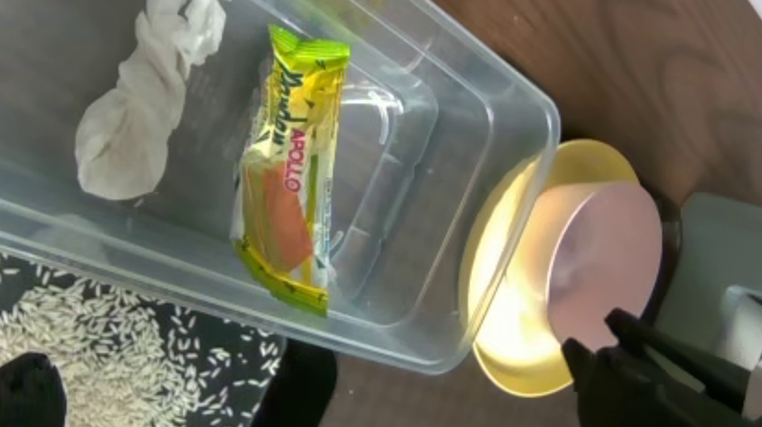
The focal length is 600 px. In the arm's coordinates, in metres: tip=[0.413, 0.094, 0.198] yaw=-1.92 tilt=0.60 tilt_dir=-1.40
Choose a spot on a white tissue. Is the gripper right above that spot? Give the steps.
White tissue: pixel (132, 117)
Where the gripper would land: (92, 188)
Gap right in the image: about 0.018 m
Gap up in the image: about 0.028 m
Image right, in the arm's axes = (cos(yaw), sin(yaw)) = (cos(-1.92), sin(-1.92)) = (-0.342, -0.940)
Image up, in the arm's axes = (-sin(yaw), cos(yaw)) = (0.940, -0.342)
Move = gap right * image right + gap up * image up = 0.018 * (-0.342, -0.940) + 0.028 * (0.940, -0.342) = (0.020, -0.026) m
Target = tip + move = (0.413, 0.094) + (0.020, -0.026) = (0.433, 0.068) m
Length of the move = sqrt(0.020^2 + (-0.026)^2) = 0.033 m
Lined up (within 0.02 m)? 0.033 >= 0.02, so no
